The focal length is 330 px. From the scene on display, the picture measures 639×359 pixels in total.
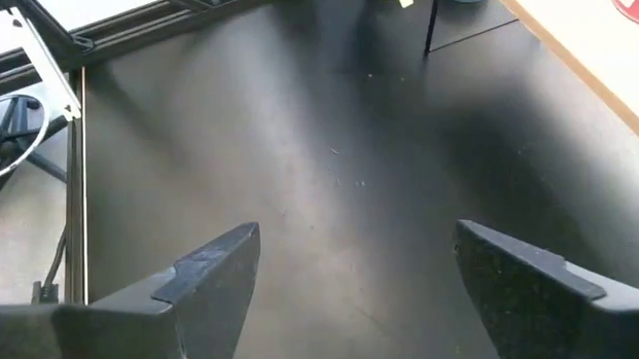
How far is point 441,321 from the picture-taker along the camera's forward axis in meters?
0.302

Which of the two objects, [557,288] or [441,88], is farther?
[441,88]

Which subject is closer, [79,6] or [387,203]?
[387,203]

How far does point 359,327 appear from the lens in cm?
30.9

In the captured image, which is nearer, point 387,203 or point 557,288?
point 557,288

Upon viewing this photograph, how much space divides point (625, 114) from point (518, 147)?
160 millimetres

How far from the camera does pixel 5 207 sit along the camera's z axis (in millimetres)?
1204

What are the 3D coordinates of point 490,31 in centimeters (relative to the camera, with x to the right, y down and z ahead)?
(24.2, -21.0, 46.1)

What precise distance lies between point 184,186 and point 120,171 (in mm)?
99

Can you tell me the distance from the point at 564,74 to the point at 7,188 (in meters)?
1.685

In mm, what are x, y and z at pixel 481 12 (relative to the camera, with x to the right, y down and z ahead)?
(239, -246, 482)

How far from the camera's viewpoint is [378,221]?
1.161 feet

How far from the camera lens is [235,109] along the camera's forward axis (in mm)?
459

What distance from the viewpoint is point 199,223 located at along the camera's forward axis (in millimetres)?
384

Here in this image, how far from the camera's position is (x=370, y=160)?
39.0 centimetres

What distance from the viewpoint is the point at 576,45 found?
0.236m

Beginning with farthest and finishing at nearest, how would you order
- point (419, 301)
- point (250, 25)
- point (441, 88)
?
point (250, 25) → point (441, 88) → point (419, 301)

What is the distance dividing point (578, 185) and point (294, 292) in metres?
0.316

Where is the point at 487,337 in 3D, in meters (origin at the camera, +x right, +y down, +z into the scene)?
(0.148, 0.140, 0.290)

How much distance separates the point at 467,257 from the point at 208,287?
71 mm

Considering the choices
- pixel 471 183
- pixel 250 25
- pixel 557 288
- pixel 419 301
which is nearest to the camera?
pixel 557 288

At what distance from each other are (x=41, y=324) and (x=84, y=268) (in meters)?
0.425

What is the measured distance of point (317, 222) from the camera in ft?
1.192
